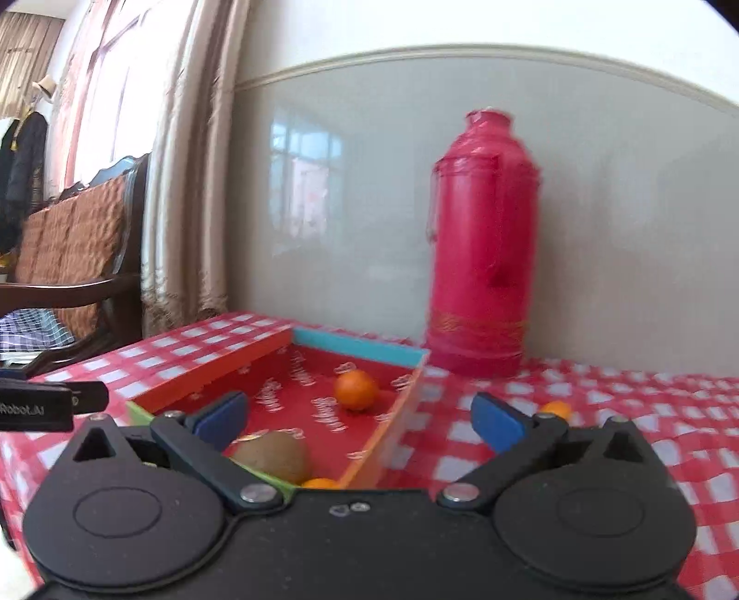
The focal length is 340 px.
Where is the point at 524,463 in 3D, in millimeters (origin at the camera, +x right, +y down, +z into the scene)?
(36, 33, 64)

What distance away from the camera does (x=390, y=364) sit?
0.370 meters

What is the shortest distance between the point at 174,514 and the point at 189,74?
2.713 ft

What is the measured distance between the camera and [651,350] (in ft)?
1.424

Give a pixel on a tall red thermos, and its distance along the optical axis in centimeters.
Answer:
(481, 249), 39.0 centimeters

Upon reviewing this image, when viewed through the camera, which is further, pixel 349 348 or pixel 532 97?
pixel 532 97

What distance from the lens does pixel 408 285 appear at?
60.0cm

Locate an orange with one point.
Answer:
[557, 409]

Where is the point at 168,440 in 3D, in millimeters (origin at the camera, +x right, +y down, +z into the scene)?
(-47, 31, 70)

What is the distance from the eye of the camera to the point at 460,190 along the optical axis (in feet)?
1.303

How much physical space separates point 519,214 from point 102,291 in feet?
2.682

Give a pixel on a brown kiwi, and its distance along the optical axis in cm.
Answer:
(273, 455), 19.9 cm

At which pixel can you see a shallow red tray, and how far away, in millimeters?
(222, 372), 301 millimeters

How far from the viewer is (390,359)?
370mm

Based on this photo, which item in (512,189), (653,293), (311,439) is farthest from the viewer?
(653,293)

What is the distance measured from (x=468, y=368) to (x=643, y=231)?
392 millimetres

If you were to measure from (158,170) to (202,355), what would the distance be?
1.503ft

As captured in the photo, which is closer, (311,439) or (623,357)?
(311,439)

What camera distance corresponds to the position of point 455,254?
417 millimetres

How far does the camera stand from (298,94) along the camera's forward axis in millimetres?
621

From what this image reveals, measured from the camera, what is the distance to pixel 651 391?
0.357m
